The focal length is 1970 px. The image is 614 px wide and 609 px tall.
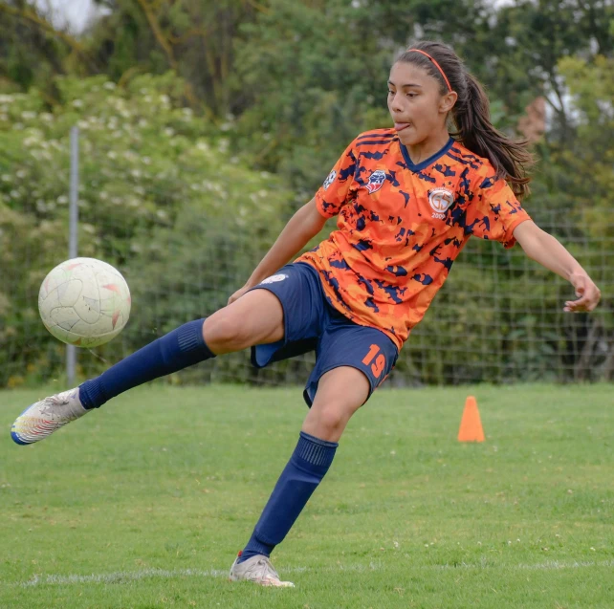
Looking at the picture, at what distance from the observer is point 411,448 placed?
51.6 feet

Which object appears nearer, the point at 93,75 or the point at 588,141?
the point at 588,141

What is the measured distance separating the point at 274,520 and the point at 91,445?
8.65 meters

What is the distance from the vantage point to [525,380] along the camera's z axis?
27125 millimetres

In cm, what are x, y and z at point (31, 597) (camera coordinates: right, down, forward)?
(-112, 119, 799)

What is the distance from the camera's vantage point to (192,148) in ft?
113

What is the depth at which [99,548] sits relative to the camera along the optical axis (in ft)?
33.1

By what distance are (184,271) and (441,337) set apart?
3.68m

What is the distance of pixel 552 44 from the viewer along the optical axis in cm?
3519

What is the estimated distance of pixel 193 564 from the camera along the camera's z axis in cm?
924

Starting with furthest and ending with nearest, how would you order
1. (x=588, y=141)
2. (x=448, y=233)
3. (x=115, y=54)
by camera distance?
(x=115, y=54) > (x=588, y=141) > (x=448, y=233)

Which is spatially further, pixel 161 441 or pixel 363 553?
pixel 161 441

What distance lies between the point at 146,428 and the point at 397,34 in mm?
20578

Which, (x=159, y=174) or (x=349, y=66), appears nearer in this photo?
(x=159, y=174)

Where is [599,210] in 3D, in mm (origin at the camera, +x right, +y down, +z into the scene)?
(3840, -1232, 25922)

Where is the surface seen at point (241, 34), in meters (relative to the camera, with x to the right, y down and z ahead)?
(-1.58, -6.50, 47.53)

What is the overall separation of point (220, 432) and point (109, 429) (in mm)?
1175

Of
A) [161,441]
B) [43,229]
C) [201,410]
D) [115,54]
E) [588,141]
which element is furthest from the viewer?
[115,54]

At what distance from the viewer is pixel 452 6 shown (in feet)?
118

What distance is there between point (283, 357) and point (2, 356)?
18.6 metres

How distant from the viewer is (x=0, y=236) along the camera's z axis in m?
26.8

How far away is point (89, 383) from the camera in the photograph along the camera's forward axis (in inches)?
336

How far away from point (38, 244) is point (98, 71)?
21.0m
